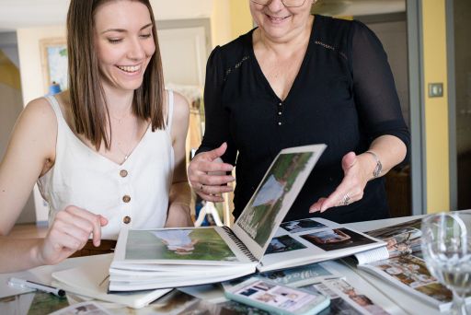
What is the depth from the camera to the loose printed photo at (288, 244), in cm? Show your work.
Edge pixels: (265, 252), (306, 246)
Real size parallel to the image plane ~ 8.5 cm
Size in the image = sqrt((306 - 265)**2 + (252 - 246)**2) = 41 px
Focal length ~ 490 px
Depth = focal length * real size / size in the image = 490 * 8.5 / 41 = 101.6 cm
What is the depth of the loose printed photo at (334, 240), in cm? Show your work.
Edge pixels: (300, 235), (377, 241)
Real size parallel to the image plane ~ 16.0 cm
Size in the image = sqrt((377 - 300)**2 + (241 - 235)**2) = 77 px
Depth = focal length * real size / size in the image = 490 * 16.0 / 77 = 101.8 cm
